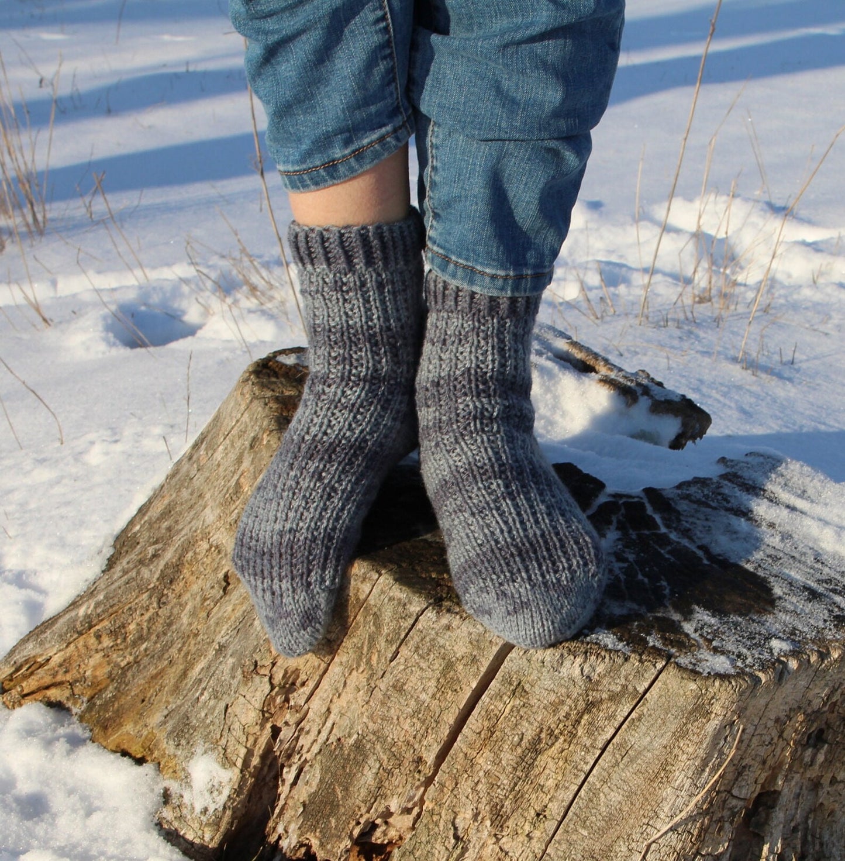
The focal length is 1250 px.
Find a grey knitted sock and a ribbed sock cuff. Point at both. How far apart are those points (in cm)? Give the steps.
Grey knitted sock: pixel (335, 423), depth: about 86.3 cm
Ribbed sock cuff: pixel (358, 245), depth: about 83.2 cm
Offset across the image: about 12.0 cm
Depth offset = 86.3 - 83.2 = 3.1 cm
Total distance = sqrt(offset across the image^2 + depth offset^2) = sqrt(12.0^2 + 3.1^2) = 12.4 cm
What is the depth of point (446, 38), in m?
0.789
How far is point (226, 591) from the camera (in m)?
0.930
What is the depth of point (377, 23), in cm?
77.3
